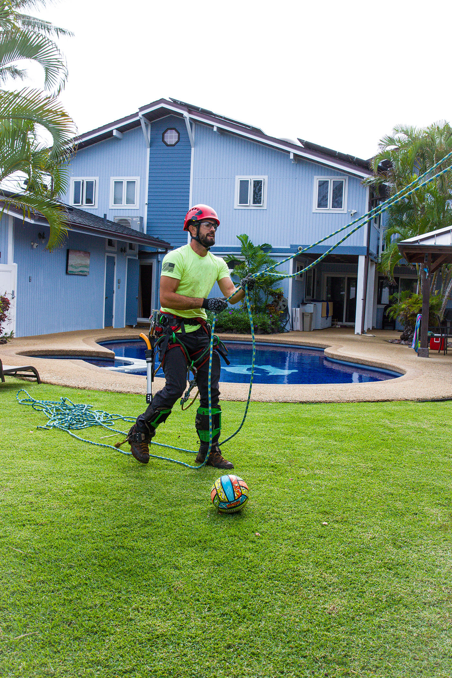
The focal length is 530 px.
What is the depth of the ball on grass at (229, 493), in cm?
324.6
